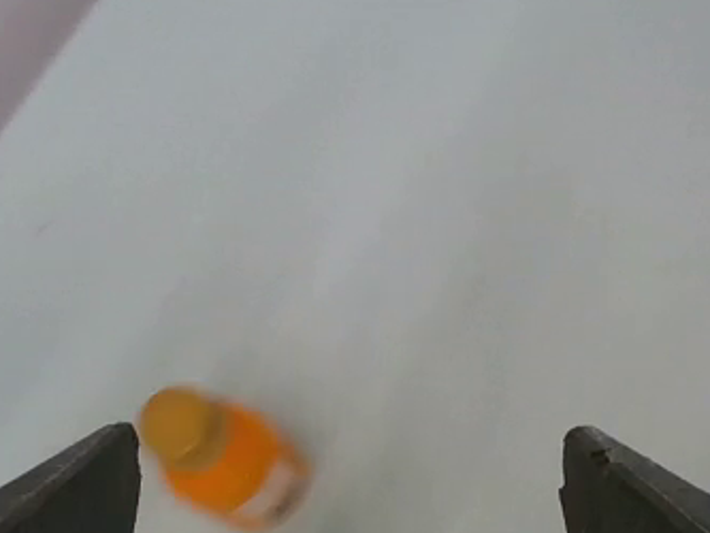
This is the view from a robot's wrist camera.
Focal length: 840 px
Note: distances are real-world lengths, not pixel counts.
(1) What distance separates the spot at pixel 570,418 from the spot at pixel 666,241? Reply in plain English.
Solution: Straight-line distance, the spot at pixel 570,418 to the spot at pixel 666,241: 12.4 cm.
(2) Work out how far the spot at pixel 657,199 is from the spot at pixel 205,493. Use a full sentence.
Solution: The spot at pixel 657,199 and the spot at pixel 205,493 sit about 31.8 cm from each other.
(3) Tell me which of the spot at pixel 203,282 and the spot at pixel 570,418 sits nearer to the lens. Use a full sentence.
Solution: Between the spot at pixel 203,282 and the spot at pixel 570,418, the lens is nearest to the spot at pixel 570,418.
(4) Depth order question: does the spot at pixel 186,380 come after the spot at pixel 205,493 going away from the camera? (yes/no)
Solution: Yes
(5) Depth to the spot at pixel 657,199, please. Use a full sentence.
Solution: The distance from the camera to the spot at pixel 657,199 is 51.3 cm.
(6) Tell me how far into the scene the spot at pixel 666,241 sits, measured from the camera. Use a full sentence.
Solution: The spot at pixel 666,241 lies at roughly 49.8 cm from the camera.
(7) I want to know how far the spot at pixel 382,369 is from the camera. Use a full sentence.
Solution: The photo places the spot at pixel 382,369 at a depth of 50.9 cm.
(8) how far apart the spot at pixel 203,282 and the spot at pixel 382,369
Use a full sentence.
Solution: The distance from the spot at pixel 203,282 to the spot at pixel 382,369 is 14.8 cm.
